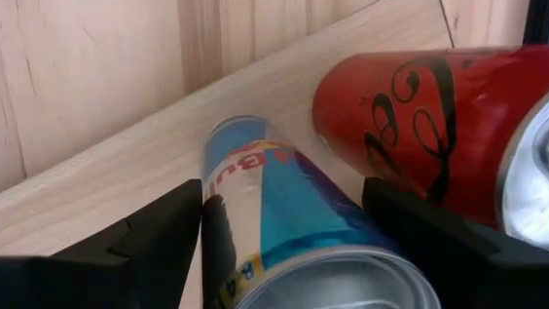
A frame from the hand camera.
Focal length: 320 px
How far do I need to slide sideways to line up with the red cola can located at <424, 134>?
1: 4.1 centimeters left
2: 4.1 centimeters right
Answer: 2
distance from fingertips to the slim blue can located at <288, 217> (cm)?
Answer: 3.5 centimeters
